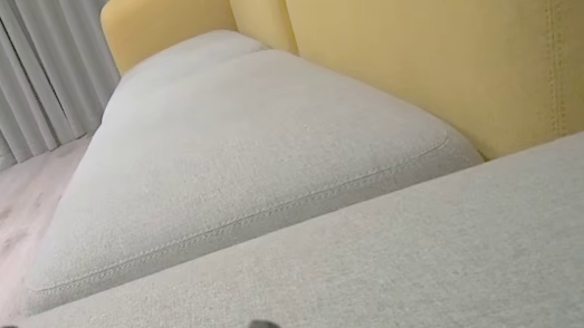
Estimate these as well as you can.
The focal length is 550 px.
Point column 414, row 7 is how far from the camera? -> 807 mm
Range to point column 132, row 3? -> 2769 mm
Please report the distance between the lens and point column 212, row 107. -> 1075 mm
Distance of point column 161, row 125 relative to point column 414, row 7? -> 484 mm
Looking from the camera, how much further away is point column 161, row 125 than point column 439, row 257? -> 708 mm
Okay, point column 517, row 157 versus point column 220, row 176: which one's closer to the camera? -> point column 517, row 157
